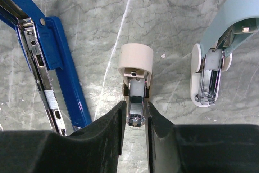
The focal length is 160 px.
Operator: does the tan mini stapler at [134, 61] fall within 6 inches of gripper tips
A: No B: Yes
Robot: B
